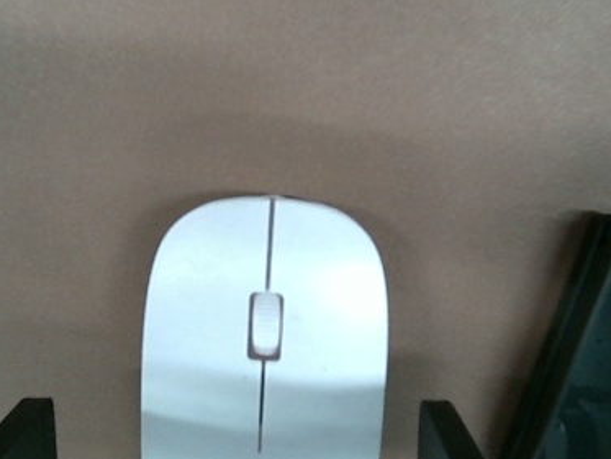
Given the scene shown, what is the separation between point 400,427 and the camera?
0.168 m

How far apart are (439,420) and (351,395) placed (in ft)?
0.076

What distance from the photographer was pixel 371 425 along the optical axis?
139 millimetres

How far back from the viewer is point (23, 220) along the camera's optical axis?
15.5cm

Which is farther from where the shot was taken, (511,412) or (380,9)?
(511,412)

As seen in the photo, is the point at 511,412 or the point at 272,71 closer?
the point at 272,71

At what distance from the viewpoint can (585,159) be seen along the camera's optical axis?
0.494 feet

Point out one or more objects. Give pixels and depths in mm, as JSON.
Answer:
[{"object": "white mouse", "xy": [264, 384], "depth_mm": 137}]

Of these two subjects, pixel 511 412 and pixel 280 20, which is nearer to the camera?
pixel 280 20

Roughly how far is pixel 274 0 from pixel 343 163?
0.133ft

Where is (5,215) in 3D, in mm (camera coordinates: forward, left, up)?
(154, 75, 3)

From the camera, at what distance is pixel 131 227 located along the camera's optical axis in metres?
0.155

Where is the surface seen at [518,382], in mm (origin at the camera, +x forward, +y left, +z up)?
(165, -54, -39)

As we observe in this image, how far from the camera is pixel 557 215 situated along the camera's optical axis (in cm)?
15.4

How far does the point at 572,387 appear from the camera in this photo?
15.4 centimetres

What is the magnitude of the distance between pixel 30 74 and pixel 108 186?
0.032 meters

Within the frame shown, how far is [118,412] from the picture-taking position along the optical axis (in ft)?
0.552

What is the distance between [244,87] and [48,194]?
0.055m
